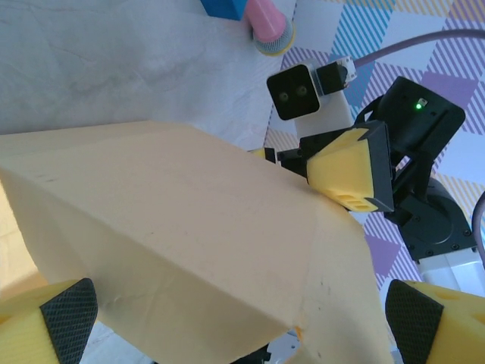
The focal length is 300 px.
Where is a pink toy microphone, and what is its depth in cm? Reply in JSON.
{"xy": [273, 30], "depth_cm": 34.0}
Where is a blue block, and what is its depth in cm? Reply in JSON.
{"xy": [220, 10], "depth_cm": 25.4}
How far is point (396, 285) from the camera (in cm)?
8.7
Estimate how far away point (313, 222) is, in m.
0.138
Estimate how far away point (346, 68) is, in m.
0.233
